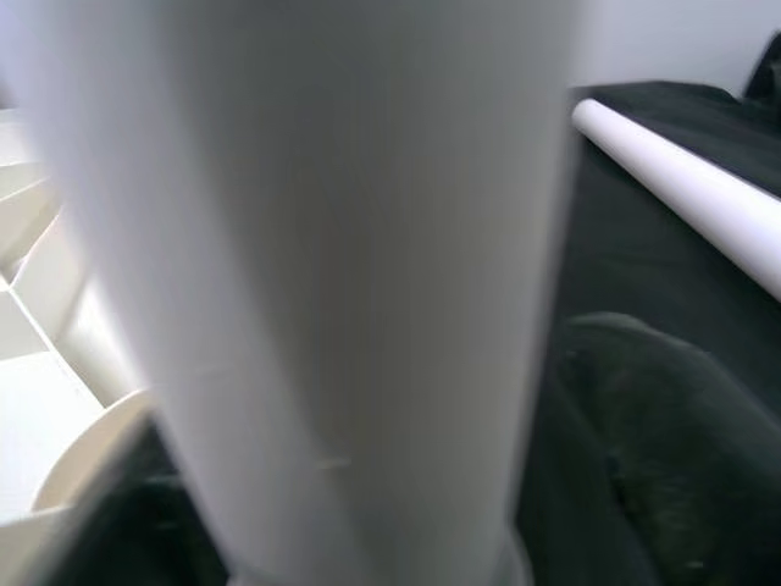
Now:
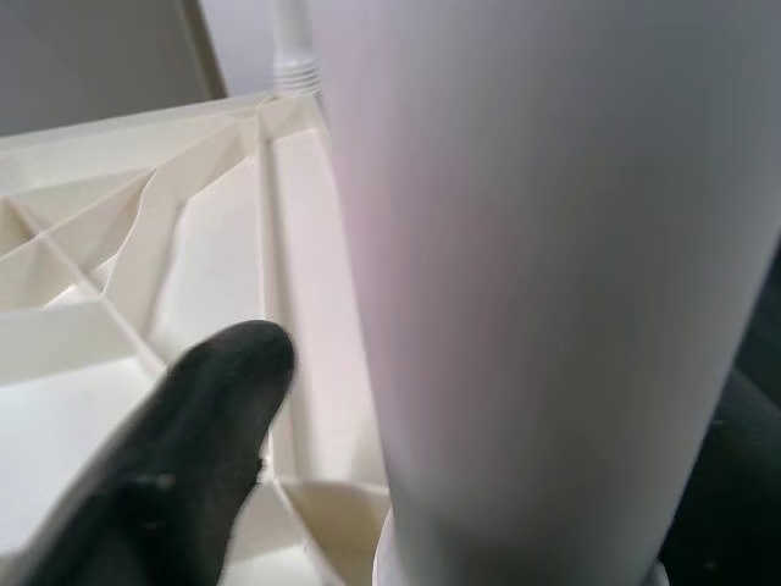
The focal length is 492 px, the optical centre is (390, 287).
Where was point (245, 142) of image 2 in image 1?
hidden
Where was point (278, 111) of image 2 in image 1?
hidden
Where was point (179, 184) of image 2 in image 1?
hidden
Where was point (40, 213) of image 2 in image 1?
out of view
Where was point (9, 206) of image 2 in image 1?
out of view
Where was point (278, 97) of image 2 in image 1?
hidden
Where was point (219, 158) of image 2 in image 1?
hidden
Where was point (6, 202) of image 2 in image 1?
out of view
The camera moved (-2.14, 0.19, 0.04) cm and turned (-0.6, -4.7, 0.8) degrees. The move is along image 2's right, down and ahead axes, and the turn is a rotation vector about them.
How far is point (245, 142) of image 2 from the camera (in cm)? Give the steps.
In image 1: hidden, so can't triangulate
Estimated depth ≈ 35.5 cm
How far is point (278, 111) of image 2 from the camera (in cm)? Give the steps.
In image 1: hidden, so can't triangulate
Estimated depth ≈ 37.1 cm
